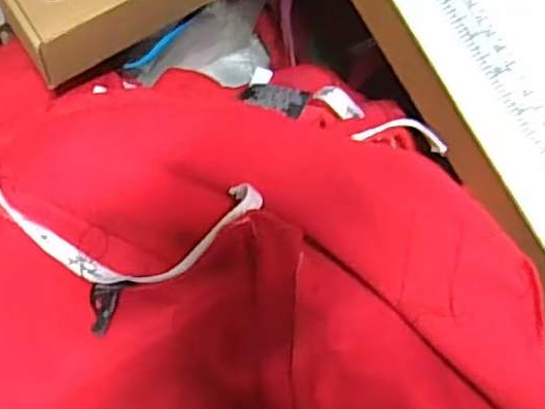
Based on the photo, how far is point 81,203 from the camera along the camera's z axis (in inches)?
14.07

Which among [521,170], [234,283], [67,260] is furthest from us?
[521,170]

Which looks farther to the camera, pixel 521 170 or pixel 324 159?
pixel 521 170

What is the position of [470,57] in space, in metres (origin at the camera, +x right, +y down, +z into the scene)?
(0.110, -0.081, 0.401)

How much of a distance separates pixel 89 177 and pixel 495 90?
231 mm

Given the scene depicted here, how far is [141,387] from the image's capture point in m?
0.34

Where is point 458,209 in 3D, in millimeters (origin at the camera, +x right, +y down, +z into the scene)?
(94, 4, 356)

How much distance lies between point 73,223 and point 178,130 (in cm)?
7.4

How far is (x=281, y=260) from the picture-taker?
0.32 m

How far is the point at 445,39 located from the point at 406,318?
0.16m

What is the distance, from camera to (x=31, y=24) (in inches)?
18.55

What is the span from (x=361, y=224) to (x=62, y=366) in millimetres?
172

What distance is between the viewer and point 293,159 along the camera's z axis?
0.34 m

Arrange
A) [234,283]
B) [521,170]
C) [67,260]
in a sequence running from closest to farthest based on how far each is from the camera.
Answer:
1. [234,283]
2. [67,260]
3. [521,170]

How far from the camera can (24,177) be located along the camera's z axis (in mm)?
370

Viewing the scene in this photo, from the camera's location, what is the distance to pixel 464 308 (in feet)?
1.16

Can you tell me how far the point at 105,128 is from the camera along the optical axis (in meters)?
0.37

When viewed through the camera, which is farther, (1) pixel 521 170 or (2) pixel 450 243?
(1) pixel 521 170

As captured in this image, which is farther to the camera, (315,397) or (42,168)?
(42,168)

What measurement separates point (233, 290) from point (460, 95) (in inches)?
6.80

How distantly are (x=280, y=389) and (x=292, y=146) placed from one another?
0.398 ft

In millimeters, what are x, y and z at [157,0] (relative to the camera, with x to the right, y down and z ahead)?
(-88, -150, 522)

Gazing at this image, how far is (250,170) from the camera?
34.3 cm
